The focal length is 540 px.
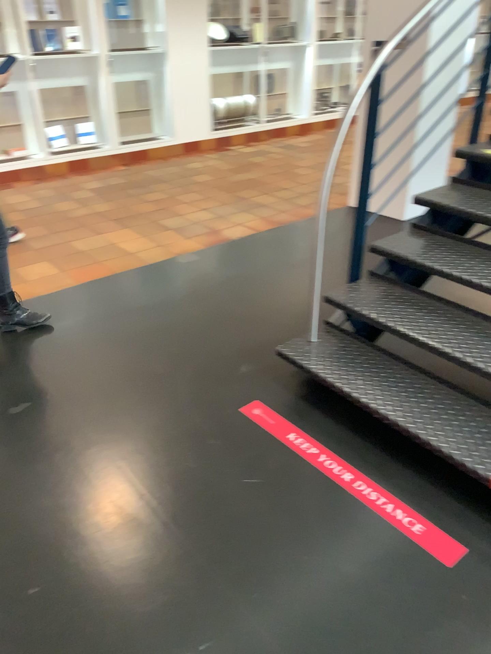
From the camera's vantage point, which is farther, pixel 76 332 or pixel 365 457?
pixel 76 332

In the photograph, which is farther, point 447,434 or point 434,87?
point 434,87

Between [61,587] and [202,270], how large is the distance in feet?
7.65

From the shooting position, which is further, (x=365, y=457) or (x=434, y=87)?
(x=434, y=87)

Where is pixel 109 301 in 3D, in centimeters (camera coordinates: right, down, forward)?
(-80, -11, 322)

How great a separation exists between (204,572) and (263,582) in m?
0.18

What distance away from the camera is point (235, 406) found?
2336mm

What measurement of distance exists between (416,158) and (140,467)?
326cm

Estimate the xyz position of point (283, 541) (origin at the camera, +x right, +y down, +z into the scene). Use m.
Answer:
(0.12, 0.70, 1.72)

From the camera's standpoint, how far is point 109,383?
249 centimetres

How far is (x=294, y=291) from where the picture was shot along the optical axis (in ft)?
11.0

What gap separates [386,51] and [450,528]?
1.71m

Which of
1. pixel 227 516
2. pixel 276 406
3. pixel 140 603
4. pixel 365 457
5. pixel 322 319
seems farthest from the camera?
pixel 322 319

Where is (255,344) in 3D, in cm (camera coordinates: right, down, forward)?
(6, 13, 278)

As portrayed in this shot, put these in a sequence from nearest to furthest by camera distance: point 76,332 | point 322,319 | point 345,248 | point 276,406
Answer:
1. point 276,406
2. point 322,319
3. point 76,332
4. point 345,248

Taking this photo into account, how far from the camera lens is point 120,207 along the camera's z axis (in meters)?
4.76

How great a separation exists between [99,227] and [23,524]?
2.95 metres

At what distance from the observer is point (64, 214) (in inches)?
180

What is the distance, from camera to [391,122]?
13.5 ft

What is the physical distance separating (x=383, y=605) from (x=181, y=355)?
1.51 meters

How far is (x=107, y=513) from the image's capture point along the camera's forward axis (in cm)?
182

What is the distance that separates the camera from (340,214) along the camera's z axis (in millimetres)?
4680

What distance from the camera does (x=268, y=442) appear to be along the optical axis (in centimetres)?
213
